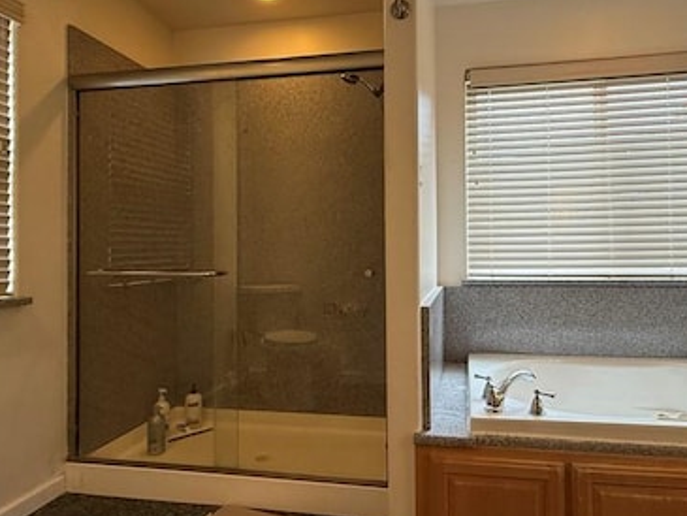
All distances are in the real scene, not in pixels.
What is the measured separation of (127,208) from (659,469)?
257 cm

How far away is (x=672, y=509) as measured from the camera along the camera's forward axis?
156 cm

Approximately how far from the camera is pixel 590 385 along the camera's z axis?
2294 mm

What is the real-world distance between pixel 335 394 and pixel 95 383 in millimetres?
1172

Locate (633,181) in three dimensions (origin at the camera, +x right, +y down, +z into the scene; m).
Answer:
(1.50, -0.40, 2.45)

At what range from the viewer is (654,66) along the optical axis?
93.1 inches

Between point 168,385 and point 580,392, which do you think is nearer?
point 580,392

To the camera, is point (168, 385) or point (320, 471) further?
point (168, 385)

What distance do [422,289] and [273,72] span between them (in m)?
1.17

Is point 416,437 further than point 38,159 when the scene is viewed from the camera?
No

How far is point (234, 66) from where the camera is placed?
2.30 m

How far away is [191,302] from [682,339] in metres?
2.56

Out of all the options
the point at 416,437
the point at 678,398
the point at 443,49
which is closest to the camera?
the point at 416,437

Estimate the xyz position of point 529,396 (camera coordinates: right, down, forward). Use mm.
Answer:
(842, 614, 2200)

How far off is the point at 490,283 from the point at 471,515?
123 centimetres

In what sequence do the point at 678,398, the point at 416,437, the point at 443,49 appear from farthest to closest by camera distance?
the point at 443,49
the point at 678,398
the point at 416,437

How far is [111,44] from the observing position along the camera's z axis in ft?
8.67

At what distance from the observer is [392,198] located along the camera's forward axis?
1.75 m

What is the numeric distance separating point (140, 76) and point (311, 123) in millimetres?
828

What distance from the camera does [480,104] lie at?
2.66 meters

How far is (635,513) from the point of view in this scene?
62.6 inches

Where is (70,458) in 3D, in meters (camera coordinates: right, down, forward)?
(-1.23, 0.91, 2.44)

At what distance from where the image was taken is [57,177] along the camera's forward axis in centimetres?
234
